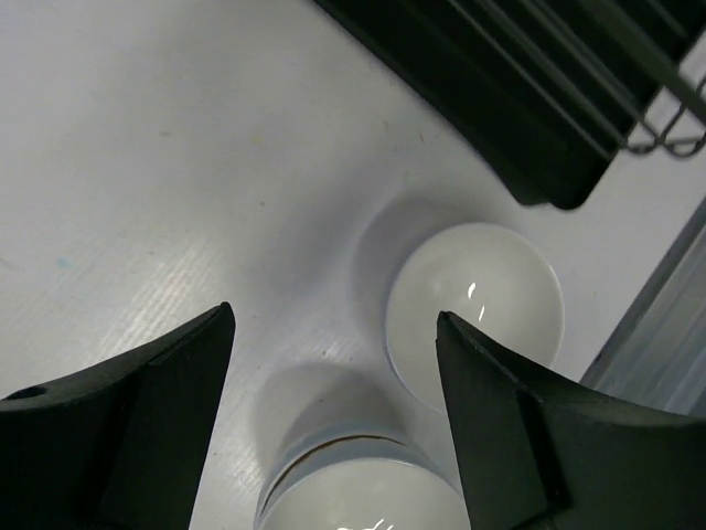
**I'd like the distance from the camera to the spot at (644, 350).**
14.0 inches

**I'd like the distance from the camera to the spot at (113, 391).**
3.0 inches

**I'd like the distance from the camera to the spot at (461, 284).**
12.5 inches

**I'd like the distance from the camera to the spot at (253, 515).**
11.7 inches

